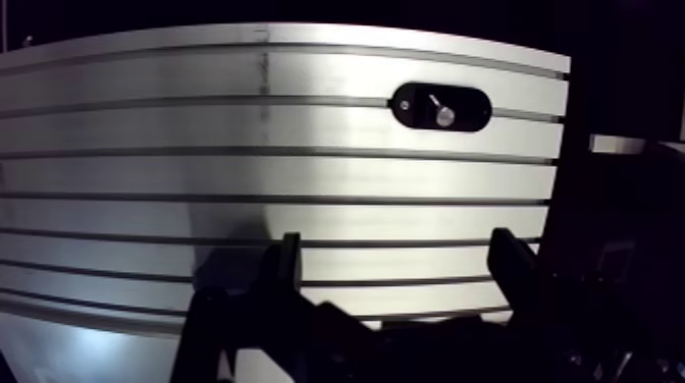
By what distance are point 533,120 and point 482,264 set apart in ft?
0.583

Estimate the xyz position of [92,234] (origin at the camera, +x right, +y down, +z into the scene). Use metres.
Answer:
(-0.277, 0.046, 0.398)

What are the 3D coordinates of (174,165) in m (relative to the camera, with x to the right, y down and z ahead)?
(-0.155, -0.030, 0.375)

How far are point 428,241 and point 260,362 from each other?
25.4cm

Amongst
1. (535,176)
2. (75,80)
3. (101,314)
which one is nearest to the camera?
(75,80)

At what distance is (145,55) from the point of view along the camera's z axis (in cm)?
33.9

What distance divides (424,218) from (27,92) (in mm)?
470

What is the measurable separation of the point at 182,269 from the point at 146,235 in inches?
2.22

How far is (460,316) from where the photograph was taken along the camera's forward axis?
46.2 cm

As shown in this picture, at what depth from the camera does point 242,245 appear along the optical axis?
0.410 meters

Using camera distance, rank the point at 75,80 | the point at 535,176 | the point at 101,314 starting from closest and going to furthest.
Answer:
the point at 75,80 → the point at 535,176 → the point at 101,314

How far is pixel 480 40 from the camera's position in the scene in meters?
0.351

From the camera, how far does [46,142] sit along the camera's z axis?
35.2 cm

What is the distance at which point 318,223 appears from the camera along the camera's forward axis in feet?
1.328

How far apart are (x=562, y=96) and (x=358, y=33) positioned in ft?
0.789

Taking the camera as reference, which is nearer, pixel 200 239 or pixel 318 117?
pixel 318 117

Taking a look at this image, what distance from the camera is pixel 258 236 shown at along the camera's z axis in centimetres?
40.7

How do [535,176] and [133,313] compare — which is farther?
[133,313]

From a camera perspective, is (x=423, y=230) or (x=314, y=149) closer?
(x=314, y=149)

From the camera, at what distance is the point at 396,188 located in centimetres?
39.7

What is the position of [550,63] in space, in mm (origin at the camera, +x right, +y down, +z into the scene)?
(244, -144, 360)

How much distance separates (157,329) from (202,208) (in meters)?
0.183

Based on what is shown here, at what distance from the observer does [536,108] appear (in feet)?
1.236
